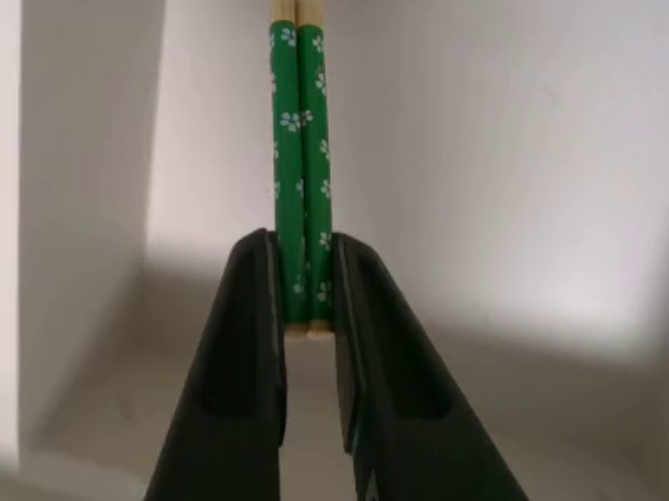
depth to pixel column 483, row 86 (m) ... 0.327
estimated depth of pixel column 646, row 362 (m) ... 0.347
pixel column 664, row 344 depth (from camera) (m) ... 0.340
point-to-point distance pixel column 535, row 389–pixel column 250, row 49 (m) ... 0.273
pixel column 250, row 49 range from camera (m) ... 0.317
